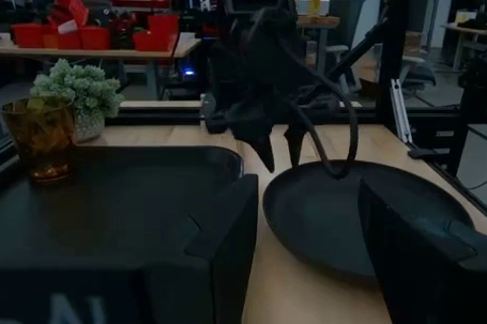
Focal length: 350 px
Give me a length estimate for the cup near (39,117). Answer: About 13.3 cm.
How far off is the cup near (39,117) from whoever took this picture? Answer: About 47.5 cm.
